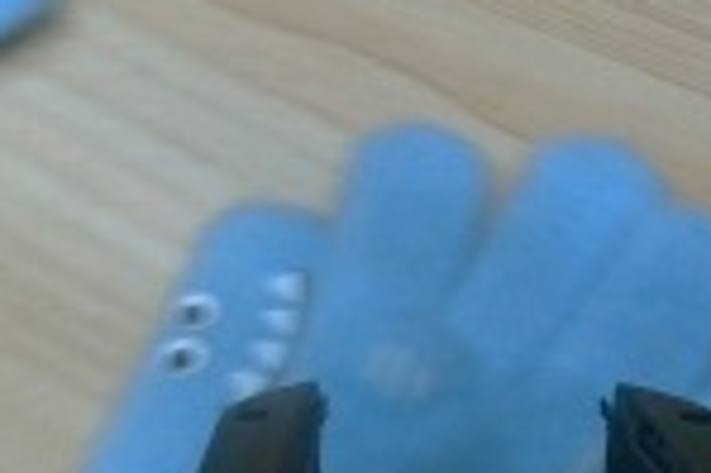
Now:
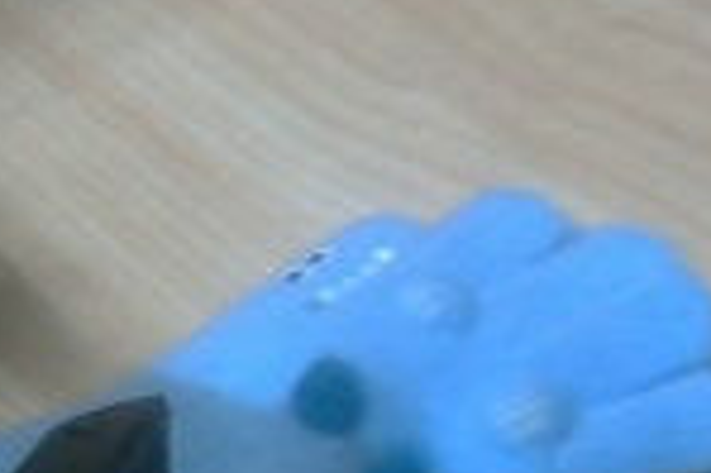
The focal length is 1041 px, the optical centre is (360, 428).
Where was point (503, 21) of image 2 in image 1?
out of view
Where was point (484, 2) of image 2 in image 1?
out of view
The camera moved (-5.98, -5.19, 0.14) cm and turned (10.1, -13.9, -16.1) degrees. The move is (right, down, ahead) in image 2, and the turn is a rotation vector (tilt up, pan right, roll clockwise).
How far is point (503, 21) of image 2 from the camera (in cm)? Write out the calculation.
In image 1: out of view, so can't triangulate
Estimated depth: about 25.4 cm
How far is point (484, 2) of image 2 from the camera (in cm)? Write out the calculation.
In image 1: out of view, so can't triangulate
Estimated depth: about 25.8 cm
